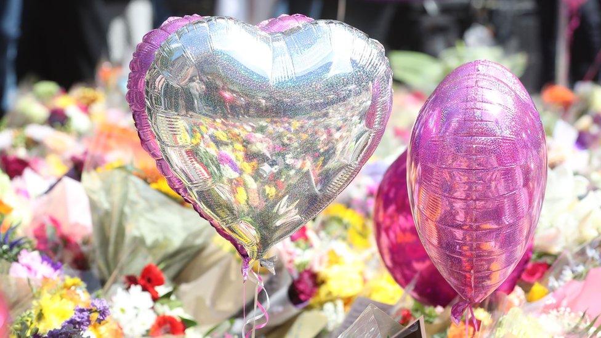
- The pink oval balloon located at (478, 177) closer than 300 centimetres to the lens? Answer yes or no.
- yes
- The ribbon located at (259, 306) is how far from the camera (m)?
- 2.148 metres
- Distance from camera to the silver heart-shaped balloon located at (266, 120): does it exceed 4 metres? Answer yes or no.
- no
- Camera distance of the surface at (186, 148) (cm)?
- 182.7 centimetres
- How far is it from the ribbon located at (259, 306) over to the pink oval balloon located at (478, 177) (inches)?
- 21.4 inches
